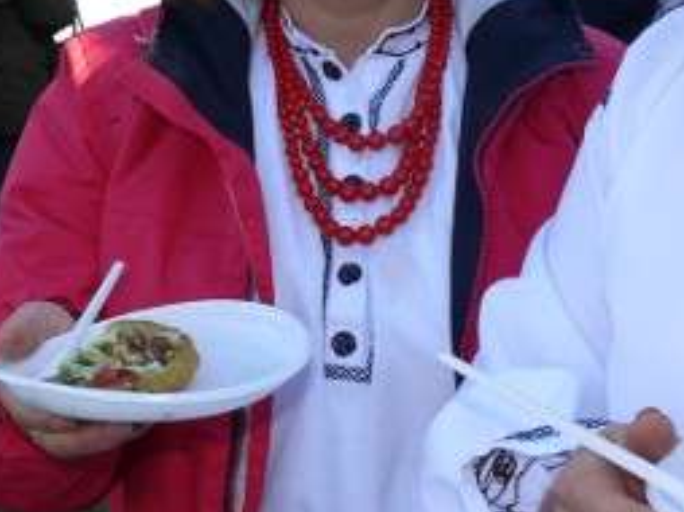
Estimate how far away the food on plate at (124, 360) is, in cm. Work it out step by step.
Opposite edges: (60, 360), (196, 372)
Actual span ≈ 13.5 cm
Apparent span = sqrt((196 - 60)^2 + (372 - 360)^2) = 137 px
Focal length ≈ 1690 px
Distance from the camera = focal length * actual span / apparent span = 1690 * 13.5 / 137 = 166.5 cm
